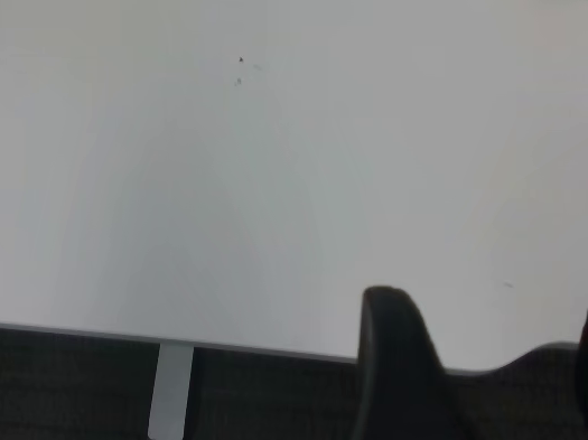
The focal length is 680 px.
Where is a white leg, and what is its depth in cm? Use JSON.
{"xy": [168, 409], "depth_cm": 115.0}
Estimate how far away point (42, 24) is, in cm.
58.1
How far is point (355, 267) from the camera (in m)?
0.490
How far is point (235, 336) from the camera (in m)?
0.470
